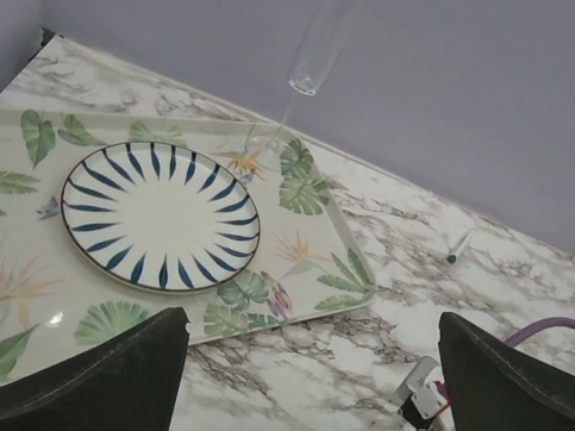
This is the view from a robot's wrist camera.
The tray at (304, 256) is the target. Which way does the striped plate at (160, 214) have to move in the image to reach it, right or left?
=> Right.
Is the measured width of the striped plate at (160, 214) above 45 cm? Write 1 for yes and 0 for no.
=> 0
